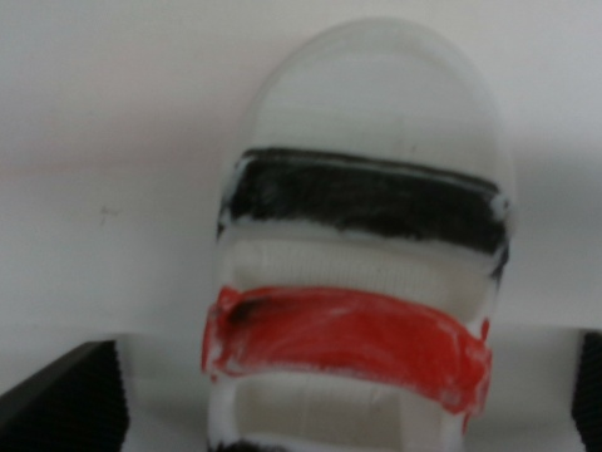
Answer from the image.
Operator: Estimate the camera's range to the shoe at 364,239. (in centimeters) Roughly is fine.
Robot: 9
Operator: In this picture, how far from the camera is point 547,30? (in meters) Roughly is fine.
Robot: 0.11
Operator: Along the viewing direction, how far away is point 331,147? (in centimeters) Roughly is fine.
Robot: 9
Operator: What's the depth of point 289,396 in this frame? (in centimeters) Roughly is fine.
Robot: 9
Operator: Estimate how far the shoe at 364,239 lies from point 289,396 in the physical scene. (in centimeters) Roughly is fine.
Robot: 3
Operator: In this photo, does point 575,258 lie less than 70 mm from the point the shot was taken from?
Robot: No
